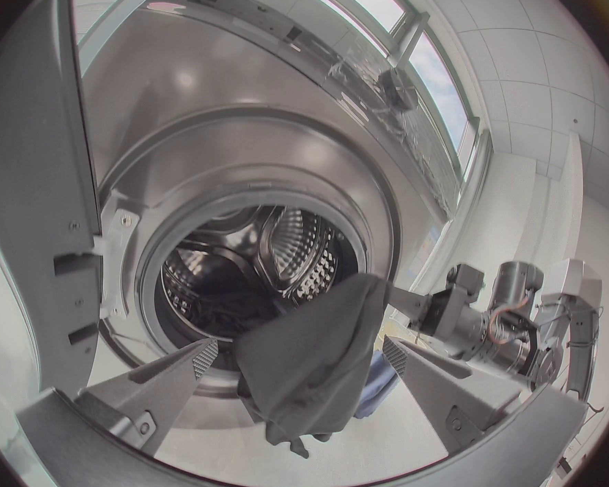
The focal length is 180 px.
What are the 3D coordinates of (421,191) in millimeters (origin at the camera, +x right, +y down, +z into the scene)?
(184, -83, 248)

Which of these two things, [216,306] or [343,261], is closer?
[343,261]

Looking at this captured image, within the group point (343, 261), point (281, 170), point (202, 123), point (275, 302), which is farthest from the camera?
point (275, 302)

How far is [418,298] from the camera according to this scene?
0.159 meters

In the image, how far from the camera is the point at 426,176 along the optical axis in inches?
9.27

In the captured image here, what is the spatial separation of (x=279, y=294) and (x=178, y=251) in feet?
1.118

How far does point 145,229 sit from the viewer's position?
4.95 inches

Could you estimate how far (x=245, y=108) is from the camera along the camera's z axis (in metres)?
0.124

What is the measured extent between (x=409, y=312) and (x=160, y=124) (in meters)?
0.282

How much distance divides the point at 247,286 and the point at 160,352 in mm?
347

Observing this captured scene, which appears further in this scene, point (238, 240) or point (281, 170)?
point (238, 240)

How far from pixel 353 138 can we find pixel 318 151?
0.043 meters

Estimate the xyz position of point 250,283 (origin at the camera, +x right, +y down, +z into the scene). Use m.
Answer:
(-0.165, 0.121, 0.517)

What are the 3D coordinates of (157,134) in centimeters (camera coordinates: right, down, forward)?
(-11.7, -8.9, 10.2)

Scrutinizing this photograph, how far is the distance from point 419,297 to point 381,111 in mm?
206

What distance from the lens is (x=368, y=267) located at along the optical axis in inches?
10.42

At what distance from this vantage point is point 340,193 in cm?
20.4

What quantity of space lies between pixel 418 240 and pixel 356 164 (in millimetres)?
200

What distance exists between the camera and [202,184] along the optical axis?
0.456 feet

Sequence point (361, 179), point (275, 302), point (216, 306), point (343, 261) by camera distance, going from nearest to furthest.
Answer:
point (361, 179) < point (343, 261) < point (216, 306) < point (275, 302)

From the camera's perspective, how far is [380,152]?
0.191 metres

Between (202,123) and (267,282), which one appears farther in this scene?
(267,282)

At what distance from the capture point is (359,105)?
157 mm
